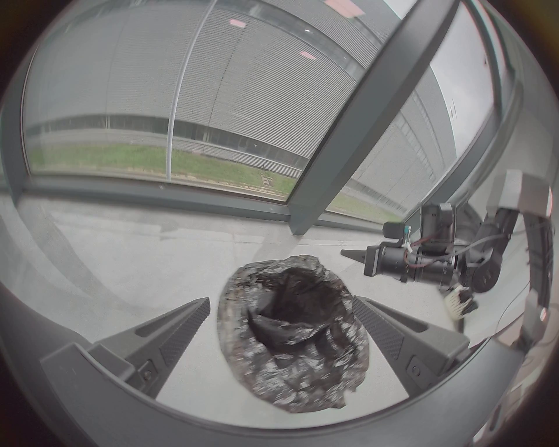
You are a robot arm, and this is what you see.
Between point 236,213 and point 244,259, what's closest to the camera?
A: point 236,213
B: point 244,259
B: point 244,259
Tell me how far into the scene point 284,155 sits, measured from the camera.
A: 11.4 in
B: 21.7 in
B: 21.7 in
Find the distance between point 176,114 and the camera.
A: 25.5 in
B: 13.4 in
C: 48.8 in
B: 13.4 in
